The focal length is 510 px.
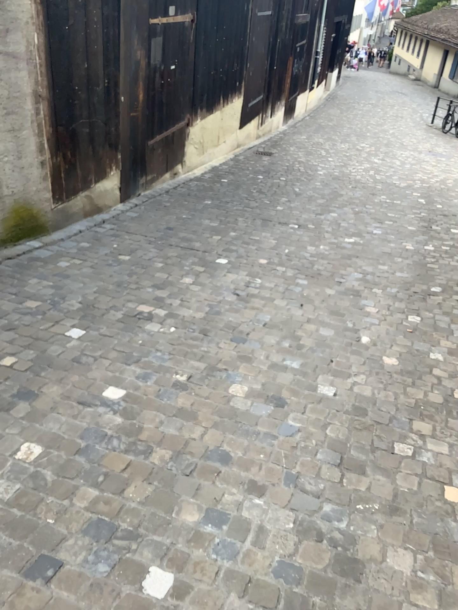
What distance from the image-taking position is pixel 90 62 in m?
4.46

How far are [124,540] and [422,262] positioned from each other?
3.84 m

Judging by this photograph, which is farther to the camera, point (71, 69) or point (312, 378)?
point (71, 69)

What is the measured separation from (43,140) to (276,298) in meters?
2.23

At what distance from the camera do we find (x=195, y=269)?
4.12m

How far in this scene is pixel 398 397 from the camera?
8.63 feet

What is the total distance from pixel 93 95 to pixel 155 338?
9.01 feet

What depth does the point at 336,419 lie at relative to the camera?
7.92 ft

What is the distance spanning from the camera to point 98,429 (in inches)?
85.9

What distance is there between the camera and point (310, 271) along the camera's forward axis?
14.2 feet

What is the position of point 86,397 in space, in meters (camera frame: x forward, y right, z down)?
(2.38, -0.66, 0.46)

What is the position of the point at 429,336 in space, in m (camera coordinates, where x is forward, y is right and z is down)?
(3.32, 1.31, 0.24)

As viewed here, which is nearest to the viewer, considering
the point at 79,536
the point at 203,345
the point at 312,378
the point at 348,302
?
the point at 79,536

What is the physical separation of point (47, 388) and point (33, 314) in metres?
0.84

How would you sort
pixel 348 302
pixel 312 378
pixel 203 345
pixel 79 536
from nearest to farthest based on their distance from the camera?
pixel 79 536
pixel 312 378
pixel 203 345
pixel 348 302

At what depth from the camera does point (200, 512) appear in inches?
71.3

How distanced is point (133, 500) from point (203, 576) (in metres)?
0.38

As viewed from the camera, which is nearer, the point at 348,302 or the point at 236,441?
the point at 236,441

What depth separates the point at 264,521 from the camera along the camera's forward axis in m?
1.80

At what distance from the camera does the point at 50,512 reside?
175 cm

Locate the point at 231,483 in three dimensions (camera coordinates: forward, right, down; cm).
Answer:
(196, 1, 71)

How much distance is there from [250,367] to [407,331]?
1226mm

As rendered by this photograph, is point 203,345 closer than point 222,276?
Yes
